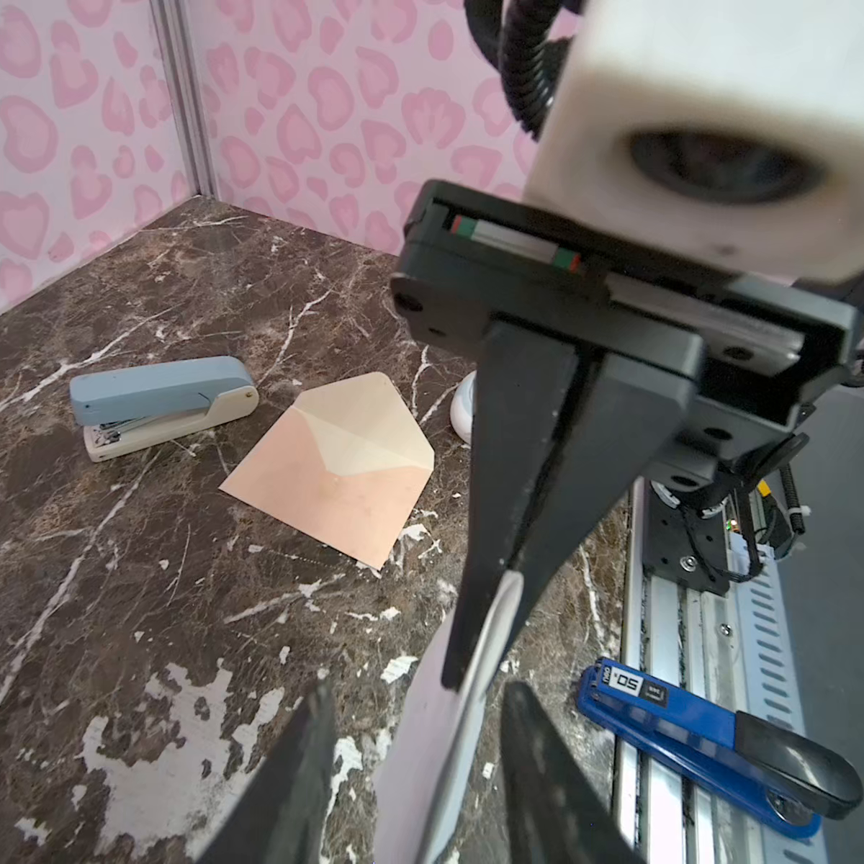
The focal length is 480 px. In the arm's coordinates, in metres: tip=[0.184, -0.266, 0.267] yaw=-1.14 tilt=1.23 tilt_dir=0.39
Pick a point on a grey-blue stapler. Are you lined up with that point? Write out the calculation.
Grey-blue stapler: pixel (161, 404)
Going straight down, the gripper lands at: (367, 855)
Error right in the picture: about -0.199 m
Error up in the picture: about 0.286 m
Picture right, in the arm's axes = (cos(yaw), sin(yaw)) = (cos(-1.14), sin(-1.14)) = (0.418, -0.909)
Picture up, in the arm's axes = (-sin(yaw), cos(yaw)) = (0.909, 0.418)
Move = error right * picture right + error up * picture up = -0.199 * (0.418, -0.909) + 0.286 * (0.909, 0.418) = (0.177, 0.300) m
Goal = tip + move = (0.184, -0.266) + (0.177, 0.300) = (0.361, 0.034) m
Distance to move = sqrt(0.177^2 + 0.300^2) = 0.348 m
Lined up (within 0.02 m)? 0.348 >= 0.02, so no
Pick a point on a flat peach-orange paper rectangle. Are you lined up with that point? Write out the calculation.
Flat peach-orange paper rectangle: pixel (334, 479)
Going straight down, the gripper lands at: (367, 855)
Error right in the picture: about -0.045 m
Error up in the picture: about 0.251 m
Picture right, in the arm's axes = (cos(yaw), sin(yaw)) = (cos(-1.14), sin(-1.14)) = (0.418, -0.909)
Picture up, in the arm's axes = (-sin(yaw), cos(yaw)) = (0.909, 0.418)
Move = error right * picture right + error up * picture up = -0.045 * (0.418, -0.909) + 0.251 * (0.909, 0.418) = (0.209, 0.146) m
Goal = tip + move = (0.184, -0.266) + (0.209, 0.146) = (0.393, -0.120) m
Distance to move = sqrt(0.209^2 + 0.146^2) = 0.255 m
Lined up (within 0.02 m)? 0.255 >= 0.02, so no
